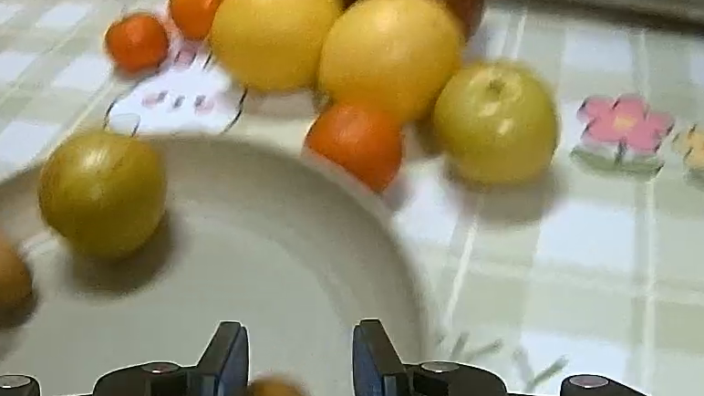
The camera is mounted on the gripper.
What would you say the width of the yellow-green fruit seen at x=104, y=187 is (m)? 0.046 m wide.
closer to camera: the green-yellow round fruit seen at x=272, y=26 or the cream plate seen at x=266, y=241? The cream plate, it seems.
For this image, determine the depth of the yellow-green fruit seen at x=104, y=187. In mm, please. About 222 mm.
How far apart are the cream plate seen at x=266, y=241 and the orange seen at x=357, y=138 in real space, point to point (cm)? Around 5.0 cm, point to point.
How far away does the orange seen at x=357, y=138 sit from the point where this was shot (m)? About 0.247 m.
